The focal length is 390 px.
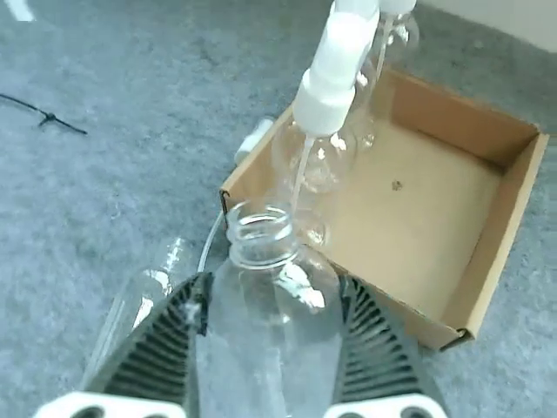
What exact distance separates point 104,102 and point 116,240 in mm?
128

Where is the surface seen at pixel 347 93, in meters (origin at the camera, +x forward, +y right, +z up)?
(0.151, 0.023, 0.045)

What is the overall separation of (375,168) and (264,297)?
0.646 ft

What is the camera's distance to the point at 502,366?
0.22 metres

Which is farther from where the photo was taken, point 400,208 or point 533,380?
point 400,208

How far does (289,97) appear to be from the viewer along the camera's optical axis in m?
0.32

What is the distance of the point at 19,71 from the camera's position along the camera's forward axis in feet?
1.08

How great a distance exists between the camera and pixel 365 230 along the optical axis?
0.26 metres

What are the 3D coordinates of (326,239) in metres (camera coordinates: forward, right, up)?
(0.254, 0.025, -0.020)

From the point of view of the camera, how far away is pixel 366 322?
0.10 m

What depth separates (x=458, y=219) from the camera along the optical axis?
0.27 m

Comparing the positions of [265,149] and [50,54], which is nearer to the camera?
[265,149]

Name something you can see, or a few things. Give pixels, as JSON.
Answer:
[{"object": "thin black cable tie", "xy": [49, 119]}]

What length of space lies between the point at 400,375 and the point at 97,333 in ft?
0.64

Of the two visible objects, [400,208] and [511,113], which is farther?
[511,113]

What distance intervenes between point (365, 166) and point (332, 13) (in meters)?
0.13

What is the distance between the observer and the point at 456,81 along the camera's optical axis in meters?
0.34

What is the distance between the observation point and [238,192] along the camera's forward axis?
233 millimetres
